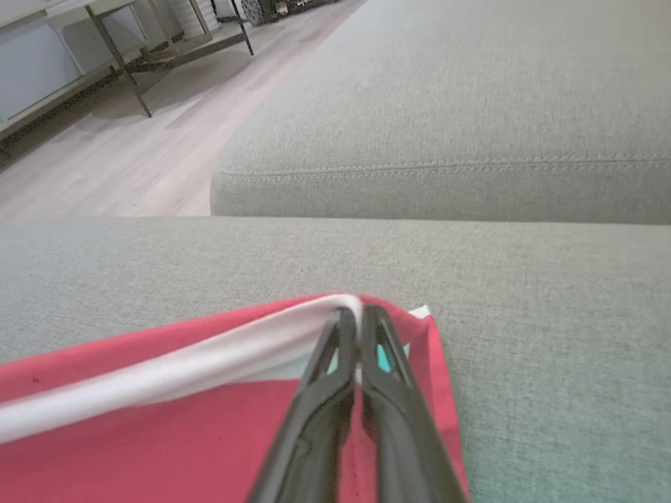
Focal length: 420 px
Which is closer to where the photo was taken from, the spot at pixel [637, 275] or the spot at pixel [309, 241]? Should be the spot at pixel [637, 275].
is the spot at pixel [573, 23] closer than 0.3 meters to the camera
True or false? False
In the actual world, the spot at pixel [452, 358] is how far from the spot at pixel [309, 241], in metres? I get 0.134 meters.
Given the spot at pixel [52, 484] and the spot at pixel [301, 194], return the one farther from the camera. My answer is the spot at pixel [301, 194].
How far from the camera would you say the spot at pixel [452, 358] is, in metres? 0.170 meters.
For this image, determine the depth of the spot at pixel [446, 329]. I need it in metres. Estimated at 0.183 meters.
